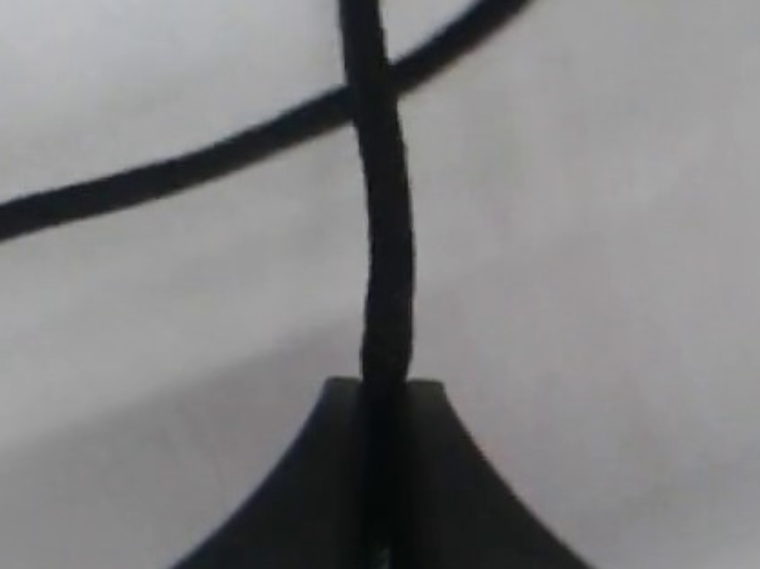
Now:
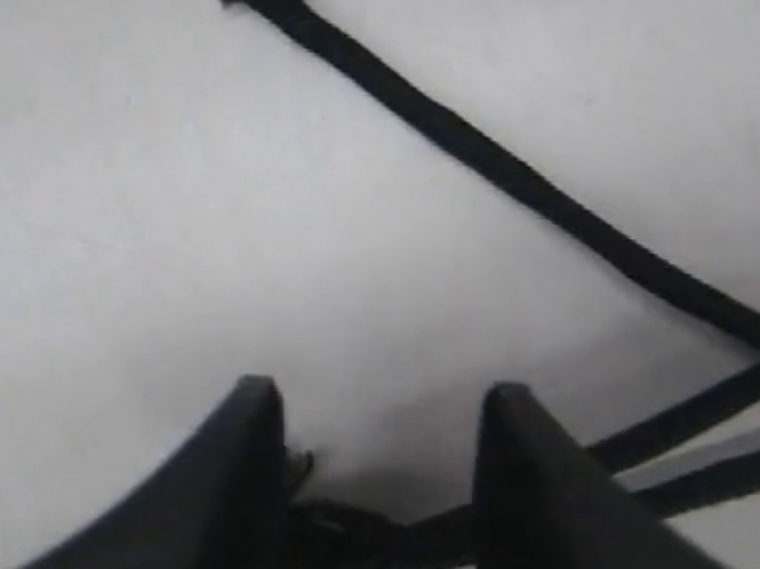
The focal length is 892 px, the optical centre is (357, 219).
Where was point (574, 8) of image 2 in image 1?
out of view
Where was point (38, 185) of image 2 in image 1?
out of view
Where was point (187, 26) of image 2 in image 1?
out of view
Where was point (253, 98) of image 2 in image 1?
out of view
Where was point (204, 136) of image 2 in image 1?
out of view
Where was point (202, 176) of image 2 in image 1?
out of view
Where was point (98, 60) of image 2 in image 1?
out of view
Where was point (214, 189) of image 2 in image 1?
out of view
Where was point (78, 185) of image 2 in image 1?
out of view
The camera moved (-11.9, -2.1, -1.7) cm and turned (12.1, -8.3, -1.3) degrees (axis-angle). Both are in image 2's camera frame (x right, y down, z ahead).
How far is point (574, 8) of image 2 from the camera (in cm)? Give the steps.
Match in image 1: out of view, so can't triangulate
Depth by eye ≈ 18.4 cm
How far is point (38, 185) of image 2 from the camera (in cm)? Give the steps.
Match in image 1: out of view, so can't triangulate
Depth by eye ≈ 18.5 cm
